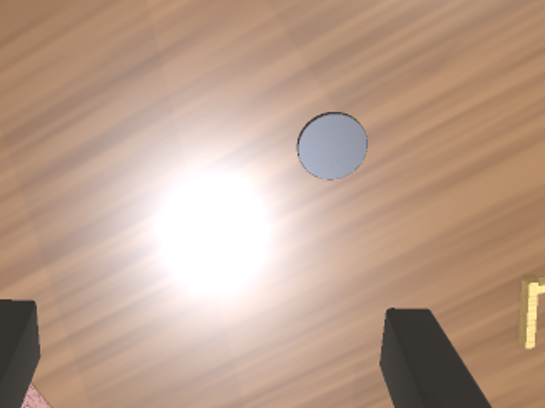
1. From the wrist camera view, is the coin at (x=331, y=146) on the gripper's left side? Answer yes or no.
no
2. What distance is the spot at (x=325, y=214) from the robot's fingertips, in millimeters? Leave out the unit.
83
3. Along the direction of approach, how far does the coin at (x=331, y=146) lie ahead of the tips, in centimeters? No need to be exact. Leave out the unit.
7
